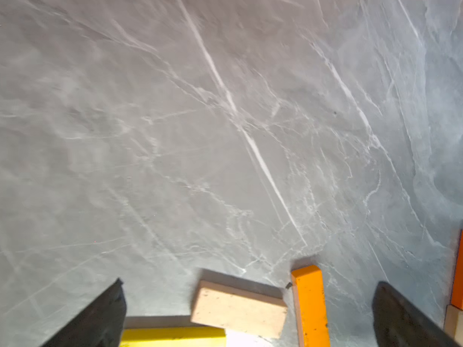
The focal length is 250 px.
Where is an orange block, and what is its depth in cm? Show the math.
Location: (308, 288)
Opposite edges: (296, 317), (326, 313)
Size in the image = sqrt((326 - 296)^2 + (317 - 313)^2) = 30 px
True size: about 3.1 cm
Depth = focal length * true size / size in the image = 250 * 3.1 / 30 = 25.8 cm
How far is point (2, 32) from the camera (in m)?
0.192
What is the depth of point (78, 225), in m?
0.208
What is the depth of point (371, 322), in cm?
28.7
